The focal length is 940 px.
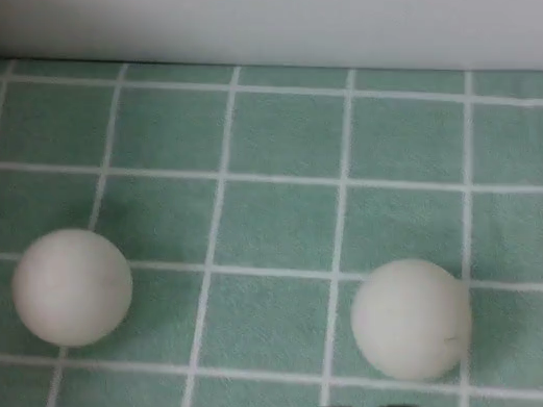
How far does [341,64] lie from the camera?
1.160 feet

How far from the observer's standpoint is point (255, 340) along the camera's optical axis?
30.0cm

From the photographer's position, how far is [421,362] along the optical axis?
10.74 inches

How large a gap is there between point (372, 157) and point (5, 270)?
130mm

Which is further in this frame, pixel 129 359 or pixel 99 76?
pixel 99 76

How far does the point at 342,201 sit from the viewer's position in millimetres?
323

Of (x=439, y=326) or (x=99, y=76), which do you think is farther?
(x=99, y=76)

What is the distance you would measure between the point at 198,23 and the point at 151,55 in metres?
0.030

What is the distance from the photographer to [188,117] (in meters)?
0.348

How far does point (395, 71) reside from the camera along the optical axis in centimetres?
34.8

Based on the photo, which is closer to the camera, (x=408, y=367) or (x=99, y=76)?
(x=408, y=367)

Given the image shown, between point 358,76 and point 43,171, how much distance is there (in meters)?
0.118

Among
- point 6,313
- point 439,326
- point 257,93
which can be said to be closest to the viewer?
point 439,326

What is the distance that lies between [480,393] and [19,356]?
14.6cm

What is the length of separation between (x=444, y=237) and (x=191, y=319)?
87 mm

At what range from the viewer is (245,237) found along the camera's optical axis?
0.319 metres

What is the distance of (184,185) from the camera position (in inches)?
13.09

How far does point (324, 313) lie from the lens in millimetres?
302

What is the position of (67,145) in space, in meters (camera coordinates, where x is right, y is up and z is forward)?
(-0.073, 0.021, 0.347)

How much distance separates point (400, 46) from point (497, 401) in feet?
0.431

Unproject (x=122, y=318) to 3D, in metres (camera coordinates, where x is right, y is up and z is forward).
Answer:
(-0.048, -0.037, 0.308)

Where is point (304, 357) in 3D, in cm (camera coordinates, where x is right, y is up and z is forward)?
(1.0, -4.8, 29.5)

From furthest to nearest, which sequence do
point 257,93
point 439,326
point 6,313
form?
1. point 257,93
2. point 6,313
3. point 439,326
